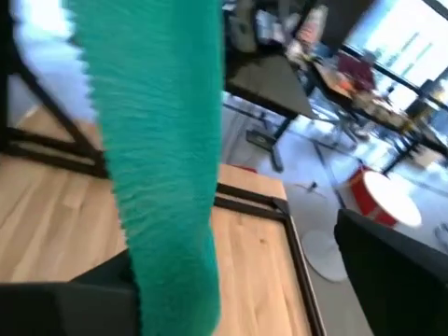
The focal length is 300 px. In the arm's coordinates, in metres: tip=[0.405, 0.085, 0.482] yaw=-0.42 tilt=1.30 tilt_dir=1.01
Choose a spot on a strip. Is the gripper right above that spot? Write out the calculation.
Strip: pixel (162, 140)
Where the gripper would land: below the picture
Gap right in the picture ~ -0.045 m
Gap up in the picture ~ -0.021 m, after correcting for the viewing angle (in raw pixels, the point is above the landing spot)
Picture right, in the arm's axes = (cos(yaw), sin(yaw)) = (cos(-0.42), sin(-0.42)) = (0.913, -0.408)
Picture up, in the arm's axes = (-sin(yaw), cos(yaw)) = (0.408, 0.913)
Move = gap right * picture right + gap up * picture up = -0.045 * (0.913, -0.408) + (-0.021) * (0.408, 0.913) = (-0.050, -0.001) m
Goal = tip + move = (0.405, 0.085) + (-0.050, -0.001) = (0.355, 0.084) m
Length of the move = sqrt((-0.050)**2 + (-0.001)**2) = 0.050 m
Lined up (within 0.02 m)? 0.050 >= 0.02, so no
